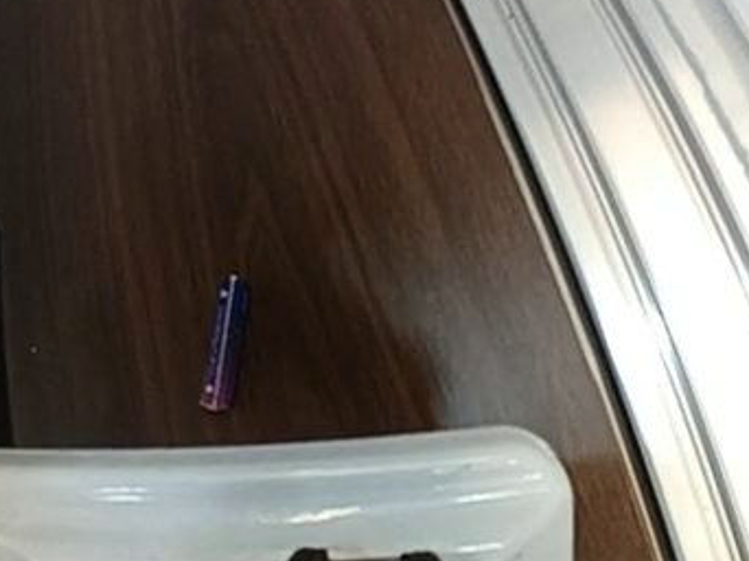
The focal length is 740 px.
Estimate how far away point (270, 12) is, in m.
0.276
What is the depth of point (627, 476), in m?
0.180
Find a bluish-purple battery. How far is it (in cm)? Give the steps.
Position in the image: (235, 296)
Edges: (215, 411), (239, 277)
Size in pixels = √((239 − 215)² + (411 − 277)²) = 136 px
True size ≈ 4.4 cm
Distance = focal length × true size / size in pixels = 740 × 4.4 / 136 = 23.9 cm
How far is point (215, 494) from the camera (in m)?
0.095
